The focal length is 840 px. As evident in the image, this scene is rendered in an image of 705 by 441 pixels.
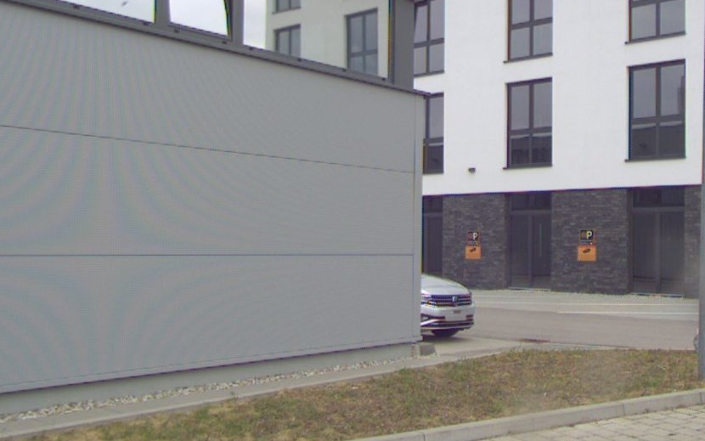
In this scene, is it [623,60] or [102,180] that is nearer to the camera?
[102,180]

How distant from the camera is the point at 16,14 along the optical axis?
7.08m

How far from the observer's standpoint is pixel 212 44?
8.45m

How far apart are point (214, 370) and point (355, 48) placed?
22828 mm

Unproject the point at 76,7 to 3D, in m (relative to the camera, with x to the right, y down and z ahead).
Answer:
(-2.34, -1.75, 7.46)

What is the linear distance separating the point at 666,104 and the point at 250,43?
1644 cm

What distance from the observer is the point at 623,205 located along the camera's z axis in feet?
74.2

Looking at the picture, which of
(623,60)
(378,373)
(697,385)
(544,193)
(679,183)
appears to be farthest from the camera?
(544,193)

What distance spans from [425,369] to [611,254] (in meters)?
15.6

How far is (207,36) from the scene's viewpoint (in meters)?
8.53

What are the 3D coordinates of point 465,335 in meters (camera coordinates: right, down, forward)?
(1.75, 1.70, 12.76)

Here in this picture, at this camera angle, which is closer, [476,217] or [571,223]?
[571,223]

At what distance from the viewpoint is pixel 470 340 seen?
12.0 meters

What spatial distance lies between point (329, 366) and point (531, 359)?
88.9 inches

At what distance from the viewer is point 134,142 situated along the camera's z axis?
7813 millimetres

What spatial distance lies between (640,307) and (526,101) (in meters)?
9.77

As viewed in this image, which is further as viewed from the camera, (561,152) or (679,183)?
(561,152)

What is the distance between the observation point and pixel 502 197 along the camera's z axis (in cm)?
2551

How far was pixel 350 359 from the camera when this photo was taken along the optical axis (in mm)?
9806

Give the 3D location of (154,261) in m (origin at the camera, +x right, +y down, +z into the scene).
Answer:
(-1.83, 0.37, 8.00)

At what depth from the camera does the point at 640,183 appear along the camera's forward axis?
22.7 meters

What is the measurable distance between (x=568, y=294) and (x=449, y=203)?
7.18 meters

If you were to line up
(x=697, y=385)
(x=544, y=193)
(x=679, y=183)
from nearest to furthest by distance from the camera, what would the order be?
(x=697, y=385), (x=679, y=183), (x=544, y=193)
